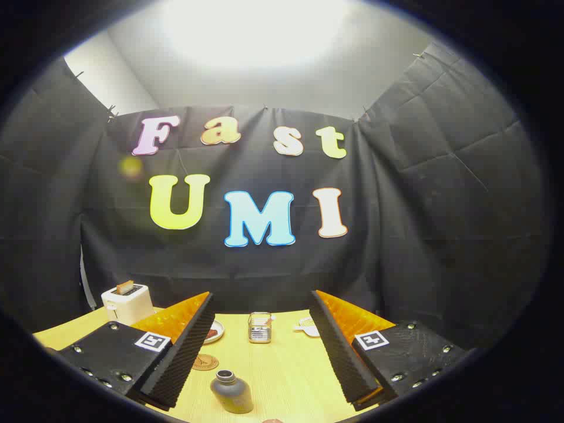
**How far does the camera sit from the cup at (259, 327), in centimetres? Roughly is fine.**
Its depth is about 49 centimetres.

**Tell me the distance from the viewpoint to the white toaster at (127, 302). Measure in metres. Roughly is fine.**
Roughly 0.39 metres from the viewpoint.

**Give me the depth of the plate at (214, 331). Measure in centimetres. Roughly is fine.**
Looks like 49 centimetres.

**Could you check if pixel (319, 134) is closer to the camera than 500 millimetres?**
no

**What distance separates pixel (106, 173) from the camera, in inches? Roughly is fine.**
It's roughly 31 inches from the lens.

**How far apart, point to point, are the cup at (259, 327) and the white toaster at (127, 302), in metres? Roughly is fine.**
Around 0.44 metres, point to point.

